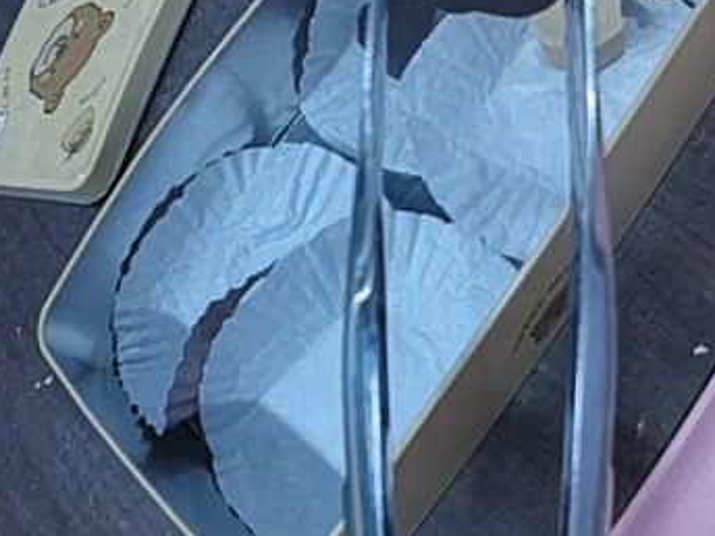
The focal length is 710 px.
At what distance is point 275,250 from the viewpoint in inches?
8.58

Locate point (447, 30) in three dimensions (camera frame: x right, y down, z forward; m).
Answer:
(0.024, -0.066, 0.188)

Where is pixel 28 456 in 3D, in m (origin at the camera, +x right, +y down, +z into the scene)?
(-0.133, 0.073, 0.255)

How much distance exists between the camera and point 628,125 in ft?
0.455

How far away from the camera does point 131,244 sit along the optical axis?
8.42 inches

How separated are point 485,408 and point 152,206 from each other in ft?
0.389

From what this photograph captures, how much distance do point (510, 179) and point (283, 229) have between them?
70mm

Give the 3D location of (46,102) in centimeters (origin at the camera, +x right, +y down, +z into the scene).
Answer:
(-14.3, -7.4, 29.5)

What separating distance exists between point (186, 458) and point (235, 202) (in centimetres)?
8.2

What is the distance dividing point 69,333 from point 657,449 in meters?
0.171

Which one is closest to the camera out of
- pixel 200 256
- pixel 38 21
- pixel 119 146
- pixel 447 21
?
pixel 447 21

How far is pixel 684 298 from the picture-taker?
169mm

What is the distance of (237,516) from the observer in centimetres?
18.6

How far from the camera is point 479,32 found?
19.2 cm

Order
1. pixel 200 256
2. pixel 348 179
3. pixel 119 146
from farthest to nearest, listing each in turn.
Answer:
1. pixel 119 146
2. pixel 200 256
3. pixel 348 179

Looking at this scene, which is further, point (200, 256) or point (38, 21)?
point (38, 21)

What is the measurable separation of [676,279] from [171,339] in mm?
156

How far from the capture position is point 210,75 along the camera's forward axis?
20.0cm

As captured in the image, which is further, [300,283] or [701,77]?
[300,283]

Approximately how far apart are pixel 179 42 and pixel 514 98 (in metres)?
0.153

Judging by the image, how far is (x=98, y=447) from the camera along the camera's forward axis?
0.239 m

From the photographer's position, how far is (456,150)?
0.644 ft

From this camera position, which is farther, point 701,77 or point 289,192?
point 289,192
